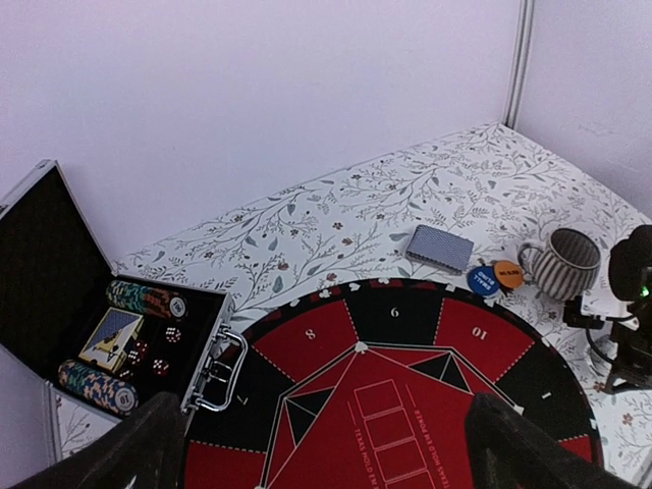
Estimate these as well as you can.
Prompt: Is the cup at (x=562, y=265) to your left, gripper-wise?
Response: No.

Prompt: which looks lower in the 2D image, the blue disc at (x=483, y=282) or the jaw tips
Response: The jaw tips.

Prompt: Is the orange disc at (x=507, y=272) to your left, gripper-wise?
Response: No.

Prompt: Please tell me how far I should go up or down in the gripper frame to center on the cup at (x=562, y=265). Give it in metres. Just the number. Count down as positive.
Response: 0.102

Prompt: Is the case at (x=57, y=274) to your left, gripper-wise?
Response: Yes.

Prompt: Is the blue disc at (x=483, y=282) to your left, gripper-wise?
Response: No.

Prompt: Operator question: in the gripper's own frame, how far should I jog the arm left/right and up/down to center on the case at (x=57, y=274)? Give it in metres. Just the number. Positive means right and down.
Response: [-0.346, 0.108]

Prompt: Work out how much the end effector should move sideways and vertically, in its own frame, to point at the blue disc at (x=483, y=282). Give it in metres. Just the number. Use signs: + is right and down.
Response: [0.222, 0.158]

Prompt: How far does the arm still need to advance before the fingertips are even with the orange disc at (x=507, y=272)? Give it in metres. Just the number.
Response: 0.320

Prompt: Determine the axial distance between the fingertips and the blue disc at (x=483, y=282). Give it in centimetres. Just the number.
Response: 31.7

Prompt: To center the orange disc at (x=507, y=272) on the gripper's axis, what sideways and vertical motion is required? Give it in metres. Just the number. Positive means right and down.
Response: [0.260, 0.144]

